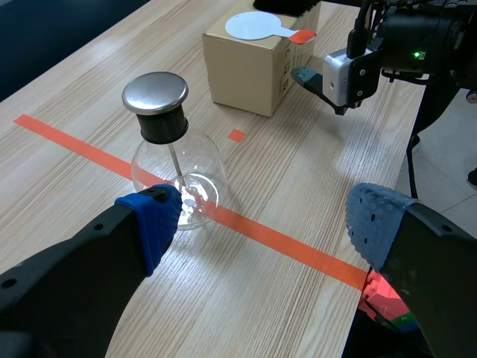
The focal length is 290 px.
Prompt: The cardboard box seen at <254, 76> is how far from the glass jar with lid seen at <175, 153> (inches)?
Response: 6.9 inches.

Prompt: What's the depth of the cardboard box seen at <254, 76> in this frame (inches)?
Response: 14.5 inches.

